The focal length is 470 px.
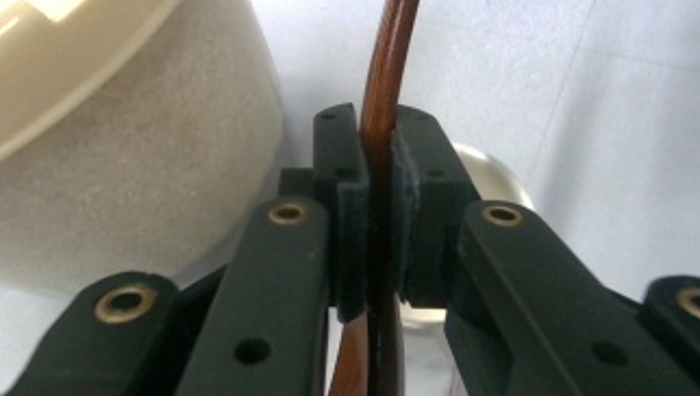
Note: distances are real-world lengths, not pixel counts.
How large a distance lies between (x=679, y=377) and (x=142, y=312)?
65 millimetres

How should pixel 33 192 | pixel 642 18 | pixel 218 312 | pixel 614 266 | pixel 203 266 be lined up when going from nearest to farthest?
pixel 218 312
pixel 33 192
pixel 614 266
pixel 203 266
pixel 642 18

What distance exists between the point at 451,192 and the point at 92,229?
12.7cm

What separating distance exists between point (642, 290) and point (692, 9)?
15.8 cm

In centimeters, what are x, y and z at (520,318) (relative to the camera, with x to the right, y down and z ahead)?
(2.2, 1.6, 6.2)

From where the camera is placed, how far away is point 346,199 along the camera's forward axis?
86mm

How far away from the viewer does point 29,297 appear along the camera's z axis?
0.24m

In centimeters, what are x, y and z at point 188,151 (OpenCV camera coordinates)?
(-5.7, -1.6, 16.4)

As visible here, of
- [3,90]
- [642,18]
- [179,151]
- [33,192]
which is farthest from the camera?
[642,18]

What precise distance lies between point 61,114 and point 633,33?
0.865 ft

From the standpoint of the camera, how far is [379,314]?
0.325ft

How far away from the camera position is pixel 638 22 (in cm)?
24.8

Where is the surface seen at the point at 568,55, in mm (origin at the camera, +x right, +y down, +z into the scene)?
(114, -74, 247)

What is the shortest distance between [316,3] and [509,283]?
0.923 feet

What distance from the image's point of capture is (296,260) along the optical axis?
0.07 m

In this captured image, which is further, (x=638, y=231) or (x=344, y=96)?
(x=344, y=96)

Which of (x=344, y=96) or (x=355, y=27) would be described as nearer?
(x=344, y=96)

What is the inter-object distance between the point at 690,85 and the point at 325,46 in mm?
191

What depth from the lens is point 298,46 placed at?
0.952 feet

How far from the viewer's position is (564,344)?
56 mm

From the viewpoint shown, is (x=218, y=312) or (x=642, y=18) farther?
(x=642, y=18)

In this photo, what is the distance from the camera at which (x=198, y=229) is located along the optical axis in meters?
0.20

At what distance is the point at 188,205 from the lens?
0.18 metres
